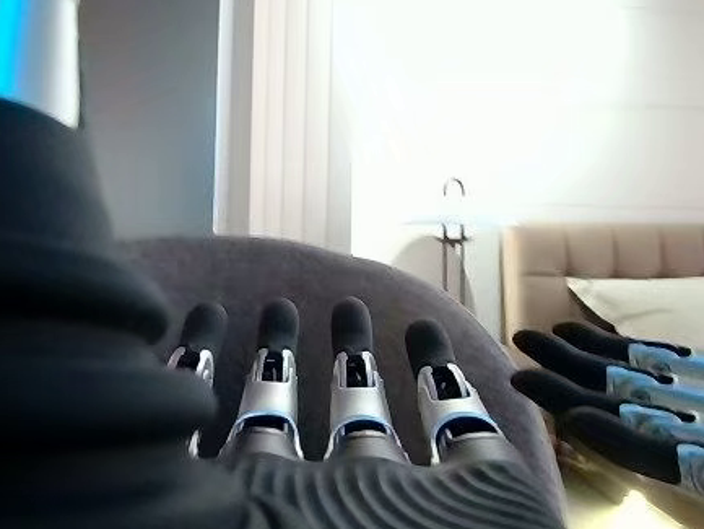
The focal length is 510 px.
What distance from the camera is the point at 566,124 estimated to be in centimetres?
208.1

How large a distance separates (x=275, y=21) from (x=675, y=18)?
1559mm

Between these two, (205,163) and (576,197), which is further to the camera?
(576,197)

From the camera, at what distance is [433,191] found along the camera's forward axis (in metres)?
2.035

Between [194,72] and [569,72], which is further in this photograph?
[569,72]

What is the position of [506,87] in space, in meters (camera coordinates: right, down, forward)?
(0.603, -0.710, 2.027)

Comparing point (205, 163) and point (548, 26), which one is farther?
point (548, 26)

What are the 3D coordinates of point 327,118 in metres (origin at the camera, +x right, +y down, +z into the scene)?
(-0.092, -0.544, 1.808)

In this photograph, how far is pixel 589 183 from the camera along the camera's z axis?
212.3 centimetres

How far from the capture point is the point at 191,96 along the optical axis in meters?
0.939

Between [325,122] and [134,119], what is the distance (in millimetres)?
981

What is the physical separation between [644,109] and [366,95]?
1098 mm

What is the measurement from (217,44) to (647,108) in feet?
6.030

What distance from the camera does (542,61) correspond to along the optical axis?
2030 mm

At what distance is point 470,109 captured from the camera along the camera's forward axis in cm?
201.8

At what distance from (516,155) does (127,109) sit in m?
1.588

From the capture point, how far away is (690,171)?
2.159 meters

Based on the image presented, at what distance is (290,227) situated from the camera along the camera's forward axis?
1.815m

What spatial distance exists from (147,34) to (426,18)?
1318mm

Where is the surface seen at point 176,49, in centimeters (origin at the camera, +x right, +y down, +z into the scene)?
(-34.9, -42.9, 93.9)

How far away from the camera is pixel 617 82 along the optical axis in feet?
6.813
